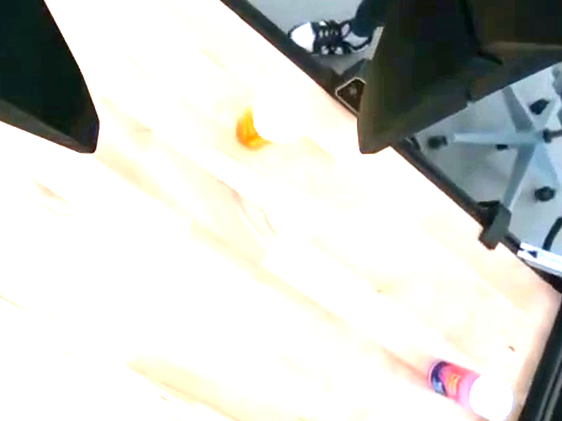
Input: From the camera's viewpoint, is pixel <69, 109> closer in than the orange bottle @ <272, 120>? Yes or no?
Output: Yes.
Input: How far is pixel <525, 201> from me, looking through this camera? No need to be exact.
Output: ~1763 mm.
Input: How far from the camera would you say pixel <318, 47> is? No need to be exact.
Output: ~1284 mm.
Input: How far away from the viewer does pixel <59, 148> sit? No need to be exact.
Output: ~329 mm.
